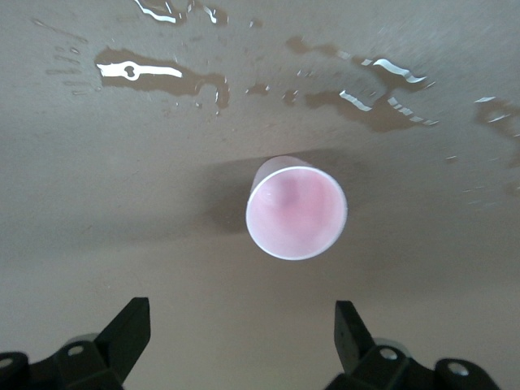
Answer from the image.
(1) How far forward of the tool tip is the pink cup, along the tool axis, in centimetres?
Solution: 16.1cm
(2) to point at the pink cup how must the gripper move in left right and up down
Give it in centimetres.
Solution: 4.5cm right; 4.1cm up
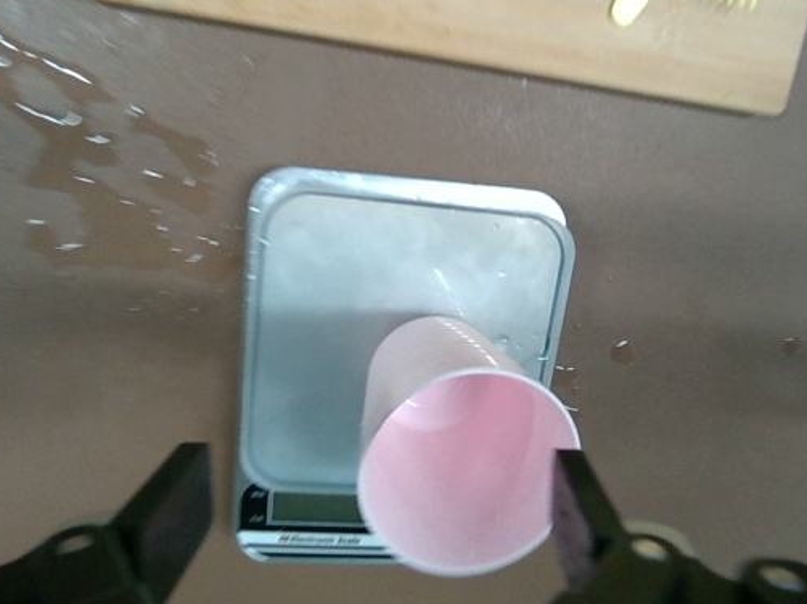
(3) How far forward of the tool tip is the pink cup, along the tool axis, in centimetres?
Solution: 11.7cm
